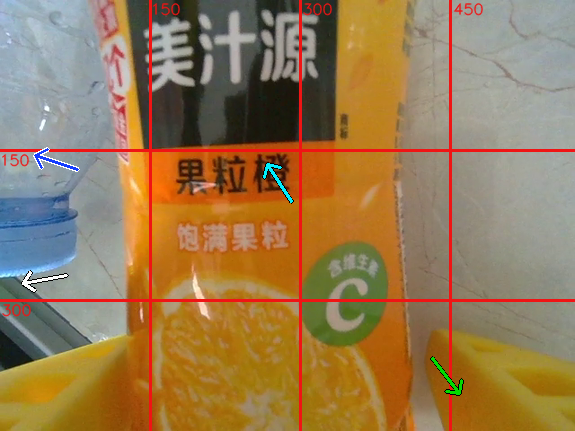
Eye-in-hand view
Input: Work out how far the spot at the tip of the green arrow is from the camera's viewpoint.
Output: 7.7 cm
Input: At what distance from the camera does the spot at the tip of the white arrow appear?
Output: 16.0 cm
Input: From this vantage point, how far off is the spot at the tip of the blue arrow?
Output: 9.9 cm
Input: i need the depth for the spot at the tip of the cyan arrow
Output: 5.2 cm
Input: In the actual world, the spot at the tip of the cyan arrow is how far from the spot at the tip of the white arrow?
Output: 16.3 cm
